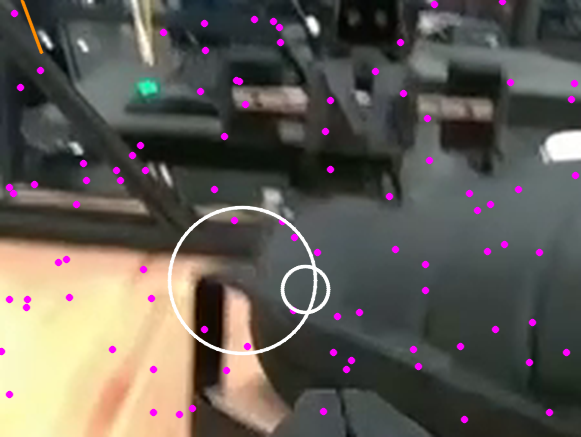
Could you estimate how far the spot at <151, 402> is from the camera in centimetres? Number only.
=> 49.6
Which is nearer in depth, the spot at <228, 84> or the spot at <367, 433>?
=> spot at <367, 433>
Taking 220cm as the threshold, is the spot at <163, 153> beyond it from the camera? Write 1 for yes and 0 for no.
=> 0
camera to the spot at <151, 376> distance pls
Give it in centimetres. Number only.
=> 53.0
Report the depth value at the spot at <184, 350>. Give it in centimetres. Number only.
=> 56.8
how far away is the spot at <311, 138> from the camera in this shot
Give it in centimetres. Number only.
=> 59.0
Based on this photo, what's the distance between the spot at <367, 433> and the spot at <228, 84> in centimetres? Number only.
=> 51.8
